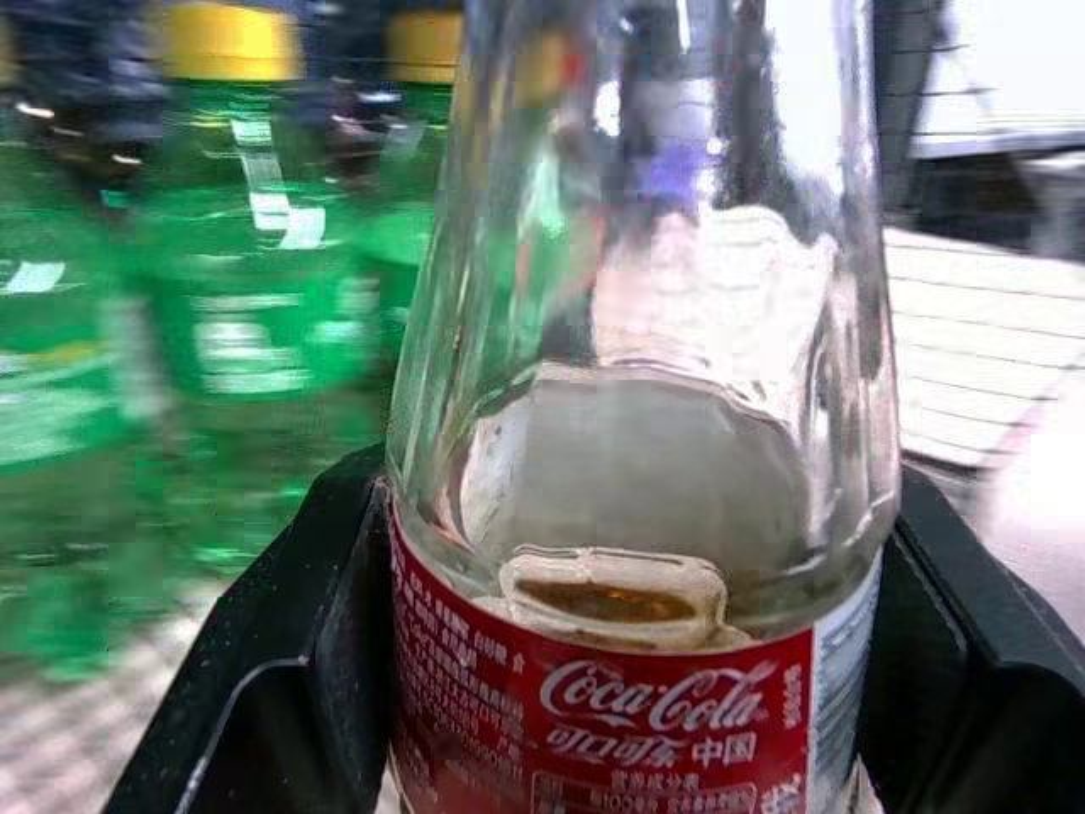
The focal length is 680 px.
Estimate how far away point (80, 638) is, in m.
0.191
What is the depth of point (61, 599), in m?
0.182
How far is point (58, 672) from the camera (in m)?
0.190
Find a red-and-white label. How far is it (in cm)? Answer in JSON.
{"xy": [517, 721], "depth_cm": 5.8}
